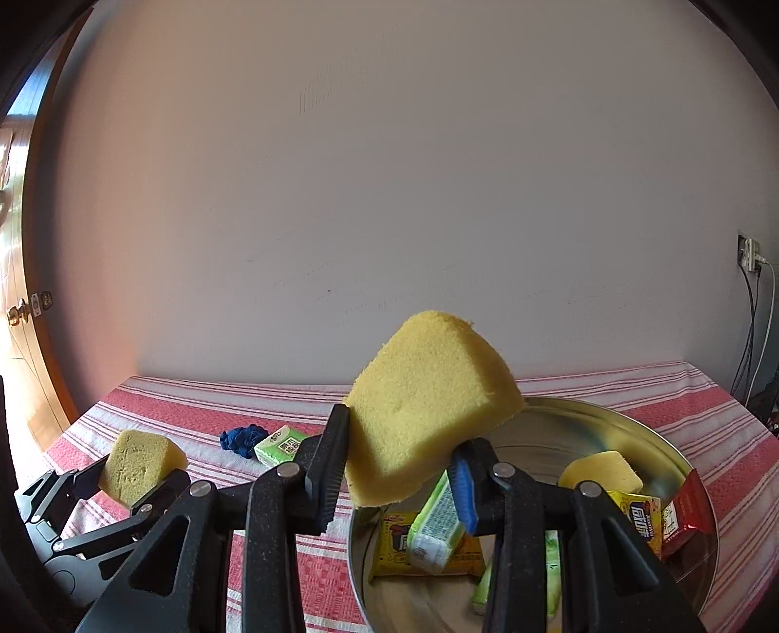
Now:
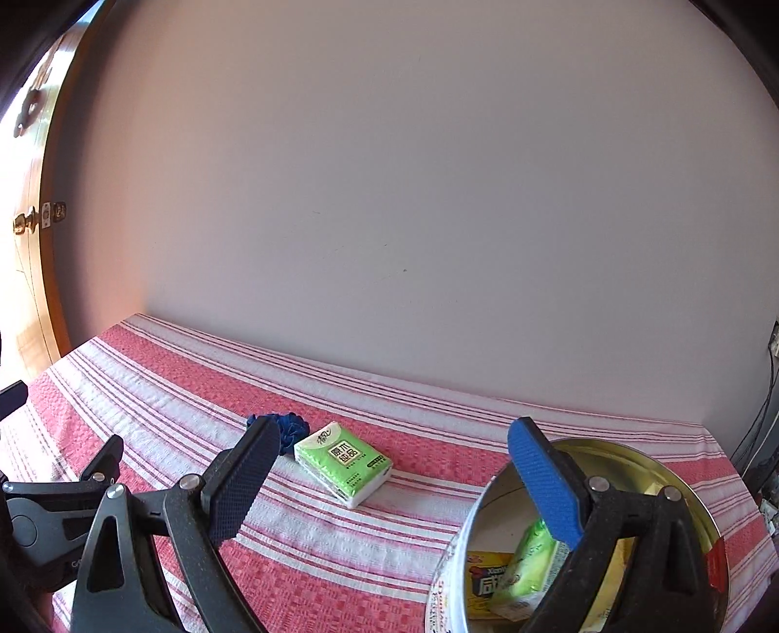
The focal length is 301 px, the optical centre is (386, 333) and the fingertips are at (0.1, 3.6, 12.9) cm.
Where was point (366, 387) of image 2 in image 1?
[321, 396]
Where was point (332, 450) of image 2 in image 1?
[281, 445]
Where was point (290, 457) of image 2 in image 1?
[253, 457]
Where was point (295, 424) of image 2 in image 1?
[255, 432]
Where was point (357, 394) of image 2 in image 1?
[312, 403]
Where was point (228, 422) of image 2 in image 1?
[209, 443]
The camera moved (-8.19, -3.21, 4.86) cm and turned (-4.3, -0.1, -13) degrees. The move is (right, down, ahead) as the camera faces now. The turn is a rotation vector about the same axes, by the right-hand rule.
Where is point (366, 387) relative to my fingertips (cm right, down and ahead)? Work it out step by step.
Match in image 1: (321, 396)
Lens distortion: small
Without the rotation = (321, 396) rotated by (4.3, 0.1, 13) degrees = (312, 357)
Shift in x = 312 - 366 = -54 px
Pixels from centre = 312 - 386 = -74 px
Depth = (focal length · move right - pixels from centre · move ahead) / shift = (301 · (-8.19) - (-74) · 4.86) / (-54) = (-2465.19 - (-359.64)) / (-54) = -2105.55 / (-54) = 39.0 cm
Right of the camera = (x - centre x) · depth / focal length = (366 - 386) · 39.0 / 301 = -2.6 cm
Down from the camera = (y - centre y) · depth / focal length = (387 - 333) · 39.0 / 301 = 7.0 cm
From the fingertips = (right, down, depth) - fingertips = (-2.6, 7.0, 39.0) - (0.1, 3.6, 12.9) = (-2.7, 3.4, 26.1) cm
If I closed now, would that point be between the fingertips? no
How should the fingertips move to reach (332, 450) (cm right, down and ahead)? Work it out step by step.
Match in image 1: (281, 445)
Lens distortion: too large to triangulate
Estimated depth ≈ 22.3 cm
Right of the camera ≈ -4.3 cm
Down from the camera ≈ 9.3 cm
From the fingertips = (right, down, depth) - fingertips = (-4.3, 9.3, 22.3) - (0.1, 3.6, 12.9) = (-4.4, 5.7, 9.4) cm
If I closed now, would that point be between the fingertips? no
